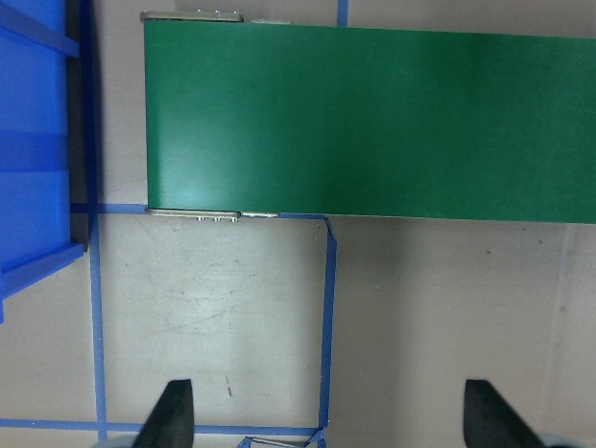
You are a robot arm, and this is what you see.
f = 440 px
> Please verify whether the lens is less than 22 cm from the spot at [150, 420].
yep
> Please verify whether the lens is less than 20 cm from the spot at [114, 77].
nope
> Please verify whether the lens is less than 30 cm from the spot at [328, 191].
nope
